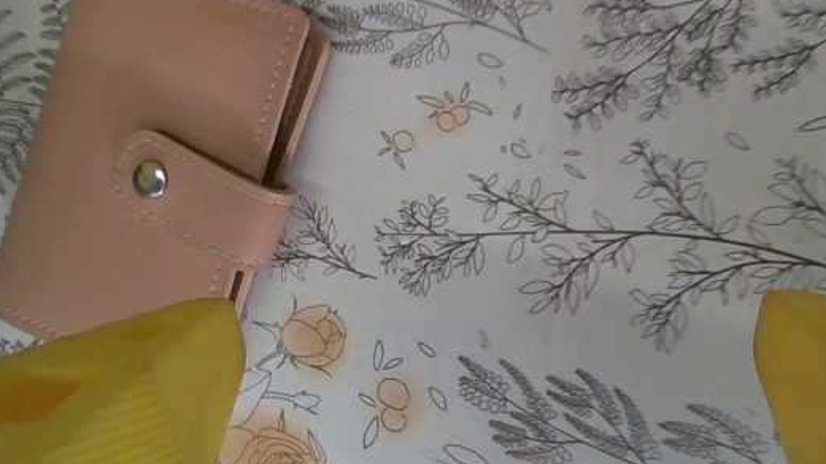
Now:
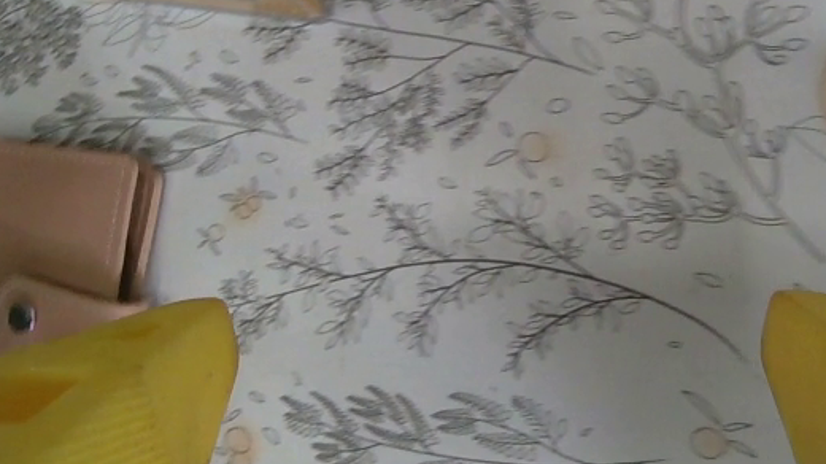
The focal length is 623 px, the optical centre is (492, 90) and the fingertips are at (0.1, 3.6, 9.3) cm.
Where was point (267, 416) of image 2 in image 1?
[437, 375]
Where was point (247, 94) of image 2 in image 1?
out of view
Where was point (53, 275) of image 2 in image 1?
[191, 138]
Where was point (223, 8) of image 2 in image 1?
out of view
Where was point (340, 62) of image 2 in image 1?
out of view
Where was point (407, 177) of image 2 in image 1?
[681, 123]
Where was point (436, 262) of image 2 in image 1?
[701, 239]
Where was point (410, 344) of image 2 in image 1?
[646, 331]
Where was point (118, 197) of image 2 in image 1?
[281, 58]
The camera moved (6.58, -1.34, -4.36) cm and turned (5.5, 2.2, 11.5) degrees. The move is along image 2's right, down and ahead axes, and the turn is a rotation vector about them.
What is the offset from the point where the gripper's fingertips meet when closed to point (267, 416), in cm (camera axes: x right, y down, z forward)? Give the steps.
Match in image 1: (437, 375)
Lens distortion: small
Without the rotation = (437, 375) rotated by (-5.5, -2.2, -11.5) degrees = (477, 459)
Disparity in x = 477 − 267 = 210 px
Pixels from centre = 477 − 492 = -15 px
Depth = (focal length × move right − pixels from centre × move ahead) ÷ disparity = (623 × 6.58 − (-15) × (-4.36)) ÷ 210 = (4099.34 − 65.4) ÷ 210 = 4033.94 ÷ 210 = 19.2 cm
Right of the camera ≈ -7.0 cm
Down from the camera ≈ 10.2 cm
Offset = (right, down, depth) − fingertips = (-7.0, 10.2, 19.2) − (0.1, 3.6, 9.3) = (-7.1, 6.6, 9.9) cm
Is that point where the fingertips would close? no
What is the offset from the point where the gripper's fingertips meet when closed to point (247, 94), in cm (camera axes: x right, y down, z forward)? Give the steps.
Match in image 1: out of view, so can't triangulate
Estimated depth ≈ 20.3 cm
Right of the camera = (x − centre x) × depth ÷ focal length = (247 − 492) × 20.3 ÷ 623 = -8.0 cm
Down from the camera = (y − centre y) × depth ÷ focal length = (94 − 90) × 20.3 ÷ 623 = 0.1 cm
Offset = (right, down, depth) − fingertips = (-8.0, 0.1, 20.3) − (0.1, 3.6, 9.3) = (-8.1, -3.5, 11.0) cm
Is that point where the fingertips would close? no
